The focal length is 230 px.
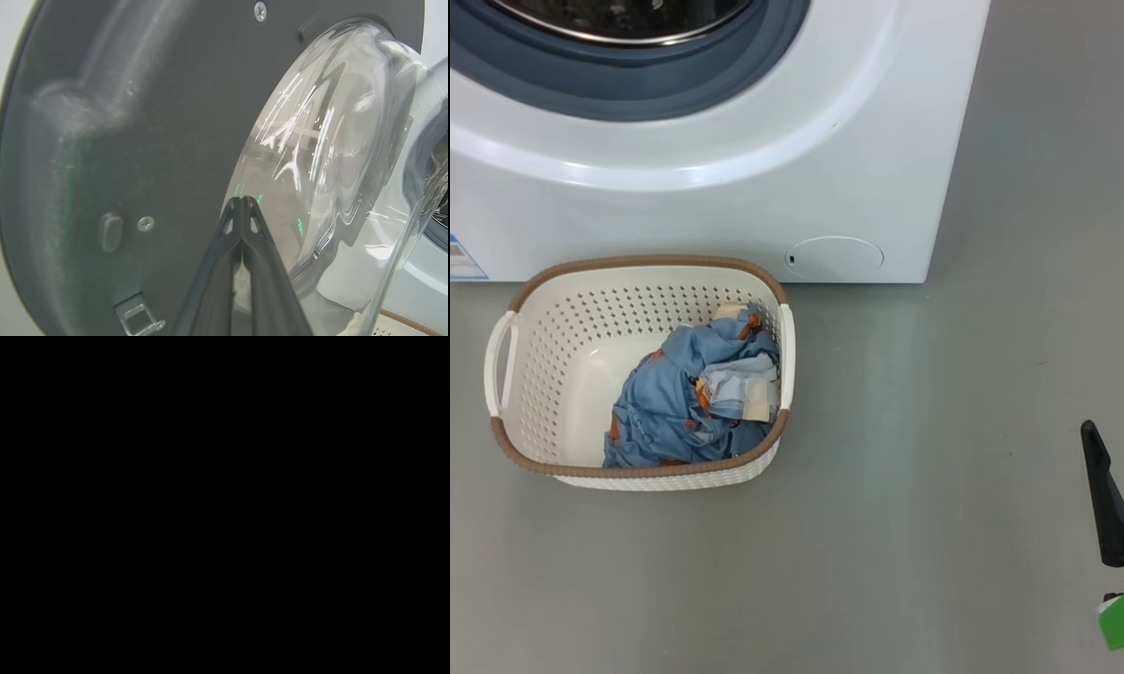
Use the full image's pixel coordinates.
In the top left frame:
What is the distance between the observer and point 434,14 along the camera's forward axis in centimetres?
27.8

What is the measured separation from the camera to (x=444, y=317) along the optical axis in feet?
1.344

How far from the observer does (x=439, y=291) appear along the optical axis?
1.320ft

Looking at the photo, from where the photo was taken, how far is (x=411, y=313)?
45.0cm

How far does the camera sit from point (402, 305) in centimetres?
45.6

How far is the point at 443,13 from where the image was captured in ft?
0.895
